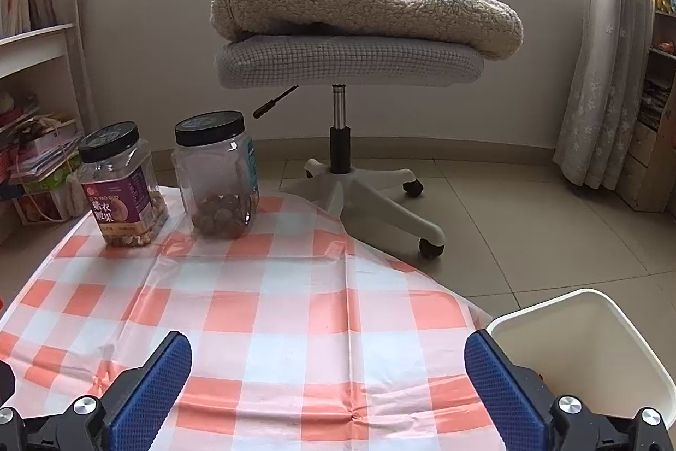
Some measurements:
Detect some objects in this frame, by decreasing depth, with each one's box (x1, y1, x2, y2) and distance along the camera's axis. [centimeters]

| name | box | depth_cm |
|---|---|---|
| clear plastic jar | [173, 111, 259, 239] | 38.1 |
| clear plastic jar | [77, 122, 168, 247] | 36.9 |

